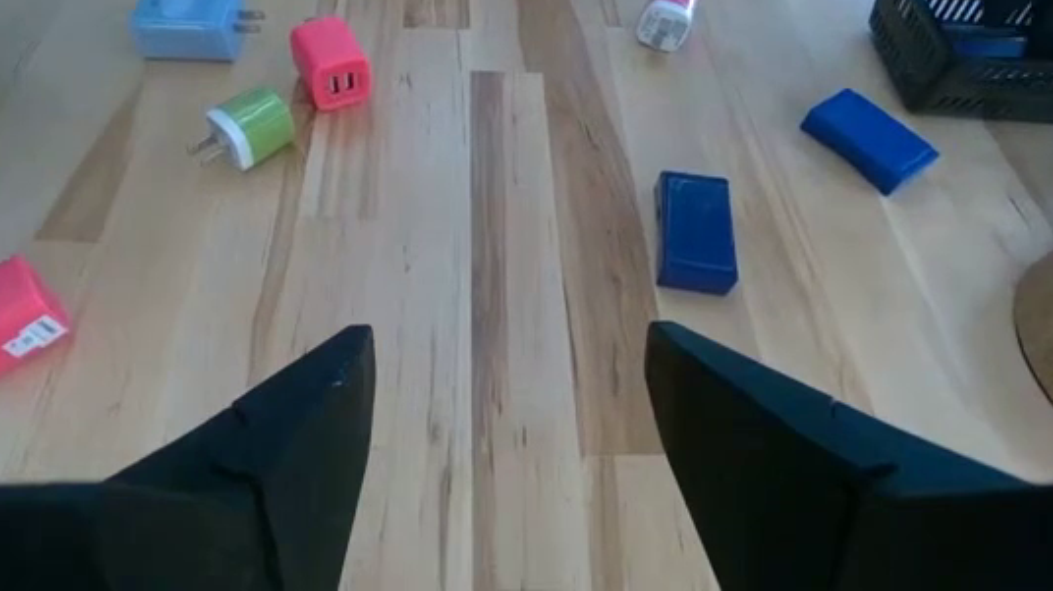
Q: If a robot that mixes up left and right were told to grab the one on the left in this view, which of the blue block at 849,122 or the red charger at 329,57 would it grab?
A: the blue block
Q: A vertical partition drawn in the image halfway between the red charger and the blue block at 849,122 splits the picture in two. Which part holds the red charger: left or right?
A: left
